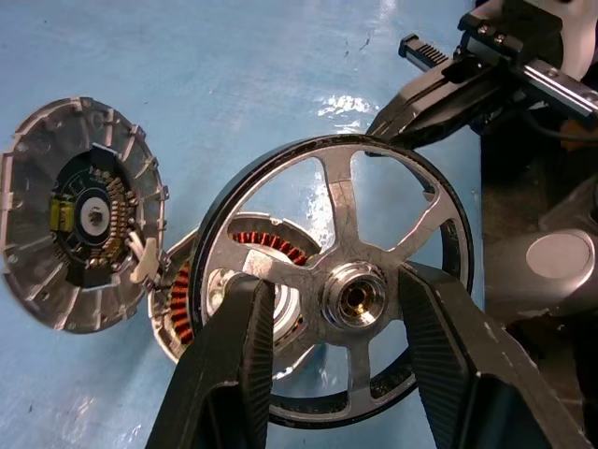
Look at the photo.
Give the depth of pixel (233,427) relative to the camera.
From where the picture was taken, pixel (233,427) is about 2.5 inches away.
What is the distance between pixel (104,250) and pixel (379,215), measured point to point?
The actual distance between pixel (104,250) and pixel (379,215) is close to 7.0 inches.
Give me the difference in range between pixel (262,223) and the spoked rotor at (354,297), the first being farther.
Seen from the camera, pixel (262,223) lies further off than the spoked rotor at (354,297) by about 4.3 inches.
